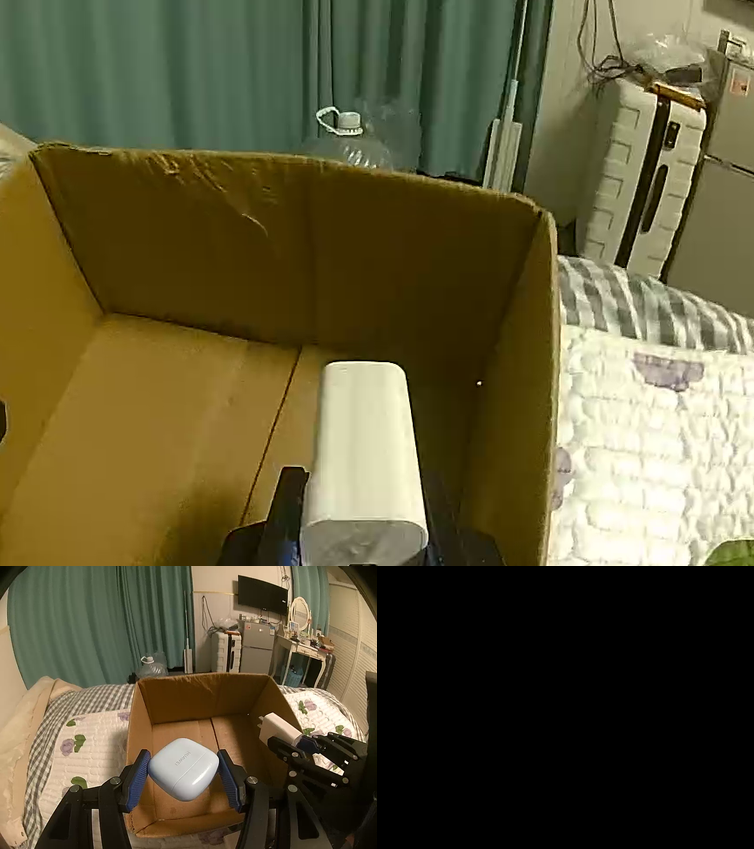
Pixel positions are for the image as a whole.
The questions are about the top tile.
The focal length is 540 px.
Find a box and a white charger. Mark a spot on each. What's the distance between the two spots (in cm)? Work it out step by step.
Box: at (272, 231), depth ~ 20.6 cm
White charger: at (365, 474), depth ~ 9.9 cm
Gap across the image ~ 7.7 cm
Depth gap = 20.6 - 9.9 = 10.7 cm
Total distance = sqrt(gap across the image**2 + depth gap**2) = sqrt(7.7**2 + 10.7**2) = 13.2 cm
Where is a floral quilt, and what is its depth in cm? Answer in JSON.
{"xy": [751, 483], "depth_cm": 21.3}
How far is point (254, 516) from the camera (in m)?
0.214
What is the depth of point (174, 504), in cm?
21.6
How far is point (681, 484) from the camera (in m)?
0.220
